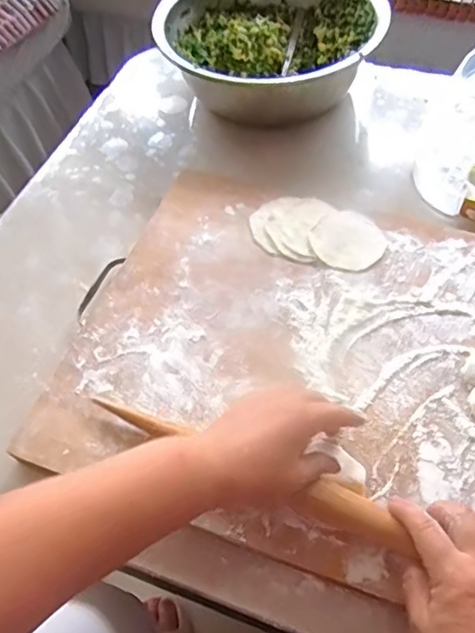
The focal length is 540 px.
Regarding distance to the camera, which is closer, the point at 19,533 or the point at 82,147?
the point at 19,533

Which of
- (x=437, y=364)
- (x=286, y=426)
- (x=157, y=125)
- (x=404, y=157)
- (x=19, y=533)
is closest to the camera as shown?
(x=19, y=533)

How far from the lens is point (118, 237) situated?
0.60m

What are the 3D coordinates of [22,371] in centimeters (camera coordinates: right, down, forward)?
(-20.1, 5.2, 51.1)

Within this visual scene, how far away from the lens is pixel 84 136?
0.70 meters

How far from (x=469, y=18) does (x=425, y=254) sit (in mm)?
662

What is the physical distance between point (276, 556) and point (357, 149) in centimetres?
47.2

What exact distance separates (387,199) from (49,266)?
380 mm

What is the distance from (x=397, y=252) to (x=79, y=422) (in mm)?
338

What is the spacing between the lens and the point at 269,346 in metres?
0.48

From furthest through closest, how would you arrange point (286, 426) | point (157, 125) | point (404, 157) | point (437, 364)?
1. point (157, 125)
2. point (404, 157)
3. point (437, 364)
4. point (286, 426)

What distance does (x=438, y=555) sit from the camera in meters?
0.32

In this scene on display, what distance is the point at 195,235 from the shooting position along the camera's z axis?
0.56 metres

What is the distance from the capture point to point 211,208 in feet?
1.90

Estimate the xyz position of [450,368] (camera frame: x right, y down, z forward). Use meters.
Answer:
(0.183, 0.045, 0.454)

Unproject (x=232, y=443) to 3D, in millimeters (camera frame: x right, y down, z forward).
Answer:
(-3, 79, 329)

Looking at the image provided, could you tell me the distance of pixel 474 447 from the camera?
0.41 meters

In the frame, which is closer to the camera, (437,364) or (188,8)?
(437,364)

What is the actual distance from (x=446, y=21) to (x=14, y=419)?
3.154 feet

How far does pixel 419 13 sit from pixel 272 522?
0.95 meters

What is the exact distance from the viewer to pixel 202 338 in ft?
1.61

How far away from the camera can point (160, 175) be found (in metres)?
0.65

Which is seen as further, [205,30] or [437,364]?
[205,30]
